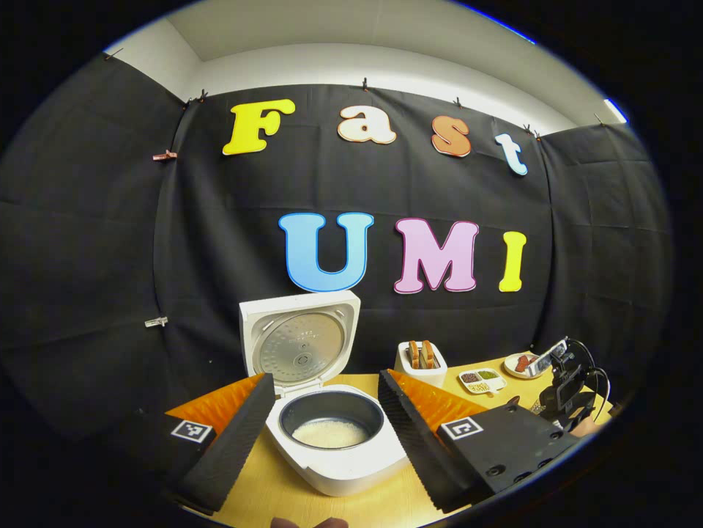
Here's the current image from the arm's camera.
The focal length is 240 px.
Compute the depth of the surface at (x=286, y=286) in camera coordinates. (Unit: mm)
Roughly 773 millimetres from the viewpoint.
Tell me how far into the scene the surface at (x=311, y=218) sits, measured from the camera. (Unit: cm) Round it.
Close to 78 centimetres.
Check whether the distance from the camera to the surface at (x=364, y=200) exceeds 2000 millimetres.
no
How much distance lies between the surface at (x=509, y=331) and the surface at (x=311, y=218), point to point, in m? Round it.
Roughly 1.08 metres in a straight line.
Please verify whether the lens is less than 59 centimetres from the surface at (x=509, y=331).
no
